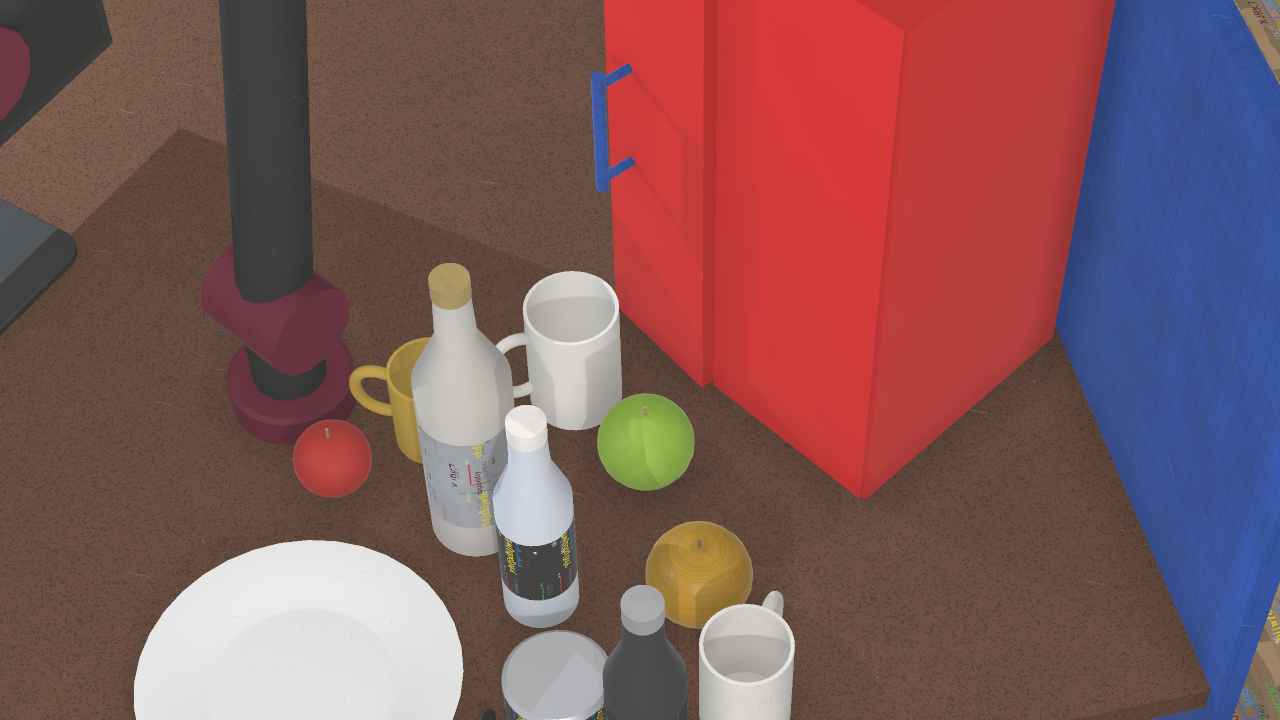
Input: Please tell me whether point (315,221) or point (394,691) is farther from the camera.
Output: point (315,221)
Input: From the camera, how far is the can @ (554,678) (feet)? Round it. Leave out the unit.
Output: 6
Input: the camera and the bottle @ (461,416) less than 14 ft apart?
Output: Yes.
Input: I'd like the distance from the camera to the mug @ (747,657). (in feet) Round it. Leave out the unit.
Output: 6
